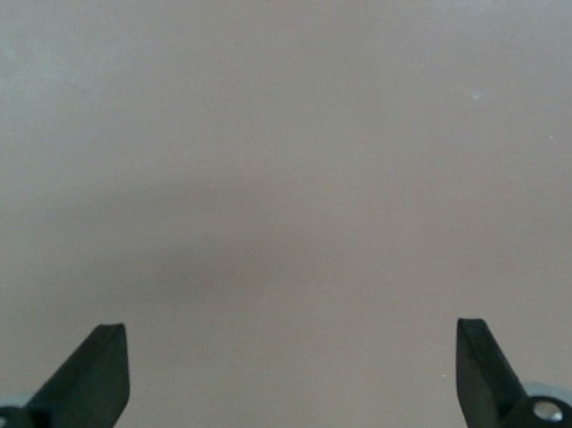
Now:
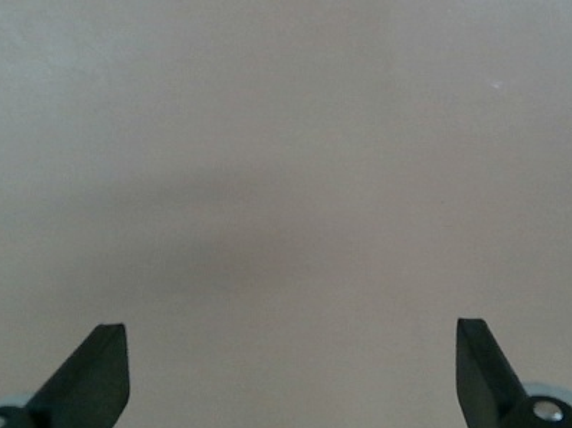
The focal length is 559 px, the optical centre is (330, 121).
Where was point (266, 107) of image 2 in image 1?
[255, 118]
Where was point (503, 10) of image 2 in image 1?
[482, 25]
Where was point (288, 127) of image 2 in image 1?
[276, 138]
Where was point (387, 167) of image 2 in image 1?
[372, 175]
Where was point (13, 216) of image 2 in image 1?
[6, 227]
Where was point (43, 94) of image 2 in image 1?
[36, 107]
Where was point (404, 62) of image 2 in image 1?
[388, 75]
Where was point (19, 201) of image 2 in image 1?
[11, 213]
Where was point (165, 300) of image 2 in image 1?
[157, 308]
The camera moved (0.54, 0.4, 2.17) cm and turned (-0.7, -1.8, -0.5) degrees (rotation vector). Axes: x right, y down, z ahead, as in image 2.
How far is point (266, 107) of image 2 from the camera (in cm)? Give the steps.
In image 1: (255, 118)
Lens distortion: small
With the camera's turn undone = (255, 118) rotated by (0.7, 1.8, 0.5) degrees = (273, 111)
Parallax in x = 273 − 266 = 7 px, too small to triangulate
Depth by eye ≈ 58.3 cm
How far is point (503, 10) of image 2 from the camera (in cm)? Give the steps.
In image 1: (482, 25)
Lens distortion: small
With the camera's turn undone = (482, 25) rotated by (0.7, 1.8, 0.5) degrees = (502, 18)
Parallax in y = 18 − 10 = 8 px, too small to triangulate
Depth by eye ≈ 55.6 cm
